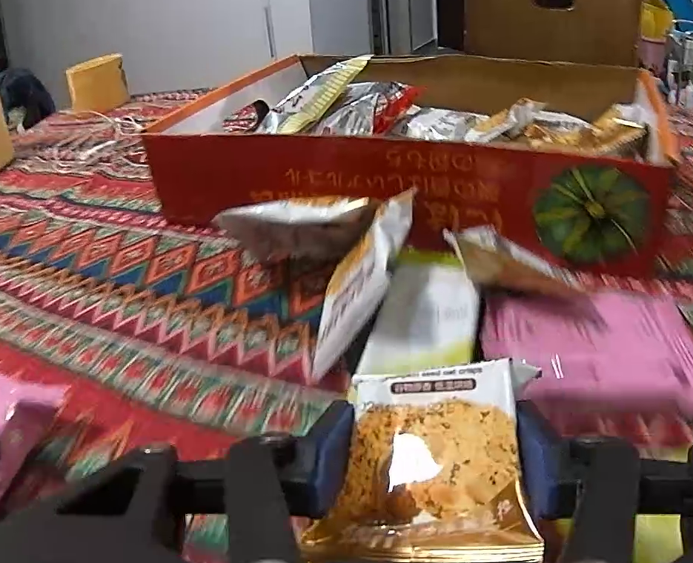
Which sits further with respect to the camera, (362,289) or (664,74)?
(664,74)

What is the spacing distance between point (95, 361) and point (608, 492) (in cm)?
25.6

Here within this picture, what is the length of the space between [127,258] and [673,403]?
324 millimetres

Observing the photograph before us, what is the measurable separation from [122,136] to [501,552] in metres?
0.618

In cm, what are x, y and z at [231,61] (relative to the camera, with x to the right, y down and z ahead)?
(-68.3, -123.1, 291.6)

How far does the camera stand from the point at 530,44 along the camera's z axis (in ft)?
3.410

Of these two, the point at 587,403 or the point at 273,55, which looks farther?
the point at 273,55

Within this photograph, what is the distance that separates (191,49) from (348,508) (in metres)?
3.312

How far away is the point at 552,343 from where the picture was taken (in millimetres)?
205

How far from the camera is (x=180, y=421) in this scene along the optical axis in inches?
8.79

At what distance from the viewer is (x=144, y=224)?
38.9 cm

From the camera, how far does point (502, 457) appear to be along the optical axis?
117 mm

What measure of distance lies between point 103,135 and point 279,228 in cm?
46.3

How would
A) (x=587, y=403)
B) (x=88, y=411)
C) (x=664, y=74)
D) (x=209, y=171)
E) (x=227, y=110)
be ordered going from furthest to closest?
1. (x=664, y=74)
2. (x=227, y=110)
3. (x=209, y=171)
4. (x=88, y=411)
5. (x=587, y=403)

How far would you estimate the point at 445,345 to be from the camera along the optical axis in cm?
20.8

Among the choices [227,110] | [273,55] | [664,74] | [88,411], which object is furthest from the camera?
[273,55]

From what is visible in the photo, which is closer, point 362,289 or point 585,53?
point 362,289

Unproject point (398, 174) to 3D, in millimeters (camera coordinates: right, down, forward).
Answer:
(26, -55, 281)

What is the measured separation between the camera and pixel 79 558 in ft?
0.184

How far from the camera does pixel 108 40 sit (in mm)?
3163

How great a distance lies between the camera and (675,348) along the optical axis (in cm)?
19.1

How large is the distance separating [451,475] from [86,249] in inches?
13.29

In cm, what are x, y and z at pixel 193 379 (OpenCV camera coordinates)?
(-7.1, 4.4, 24.4)
